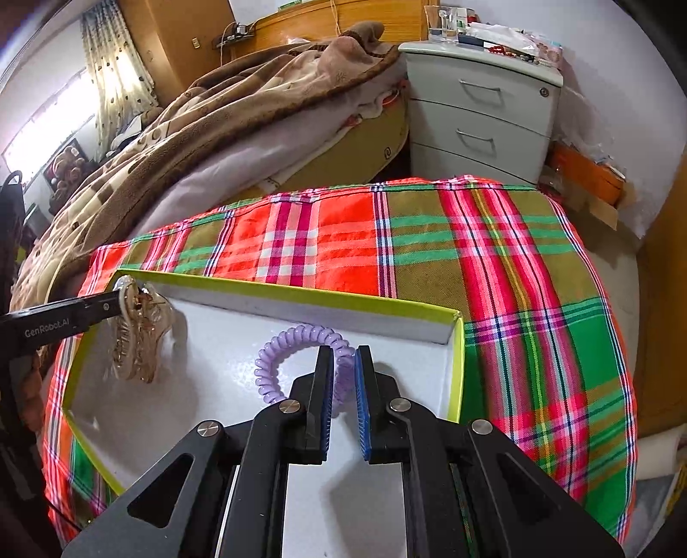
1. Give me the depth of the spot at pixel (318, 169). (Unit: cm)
53.1
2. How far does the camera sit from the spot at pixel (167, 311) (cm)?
16.0
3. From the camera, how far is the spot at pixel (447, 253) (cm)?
16.0
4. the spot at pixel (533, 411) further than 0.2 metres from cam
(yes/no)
No.
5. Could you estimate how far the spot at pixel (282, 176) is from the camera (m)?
0.480
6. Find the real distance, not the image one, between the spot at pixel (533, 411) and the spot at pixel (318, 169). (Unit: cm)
55.9
